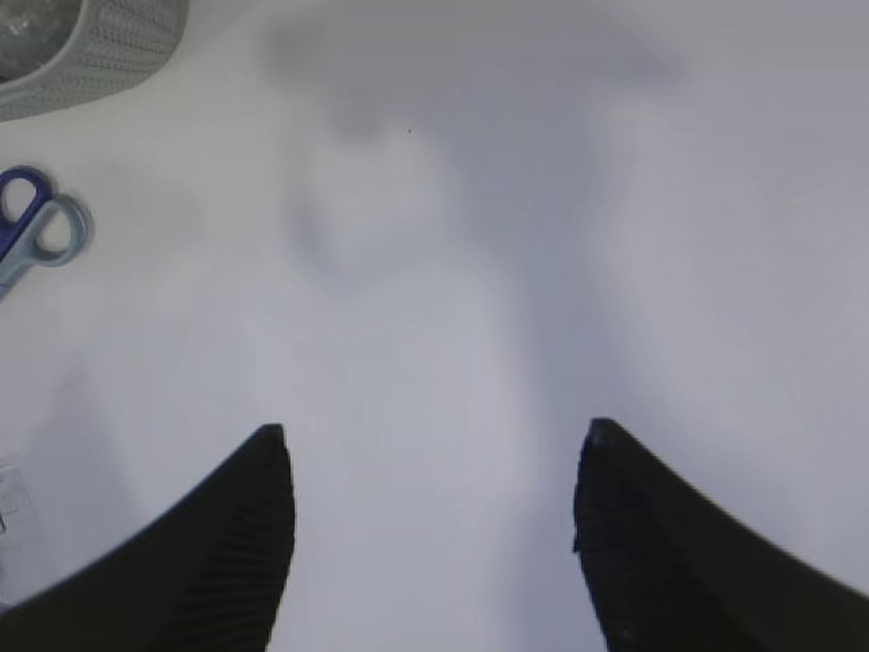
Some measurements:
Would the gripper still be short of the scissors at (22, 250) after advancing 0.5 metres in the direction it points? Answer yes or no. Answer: no
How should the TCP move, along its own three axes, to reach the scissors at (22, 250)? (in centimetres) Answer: left: 19.6; down: 4.1; forward: 21.5
